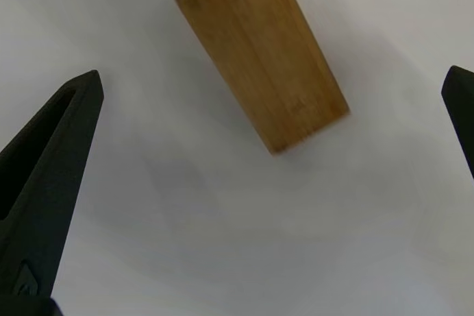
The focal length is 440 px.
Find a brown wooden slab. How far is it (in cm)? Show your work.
Location: (237, 3)
Opposite edges: (222, 75), (307, 24)
Apparent size = √((307 − 222)² + (75 − 24)²) = 99 px
Actual size ≈ 3.3 cm
Distance from the camera = focal length × actual size / apparent size = 440 × 3.3 / 99 = 14.7 cm
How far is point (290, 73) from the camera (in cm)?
15.0
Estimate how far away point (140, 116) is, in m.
0.175
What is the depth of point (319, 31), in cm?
17.4
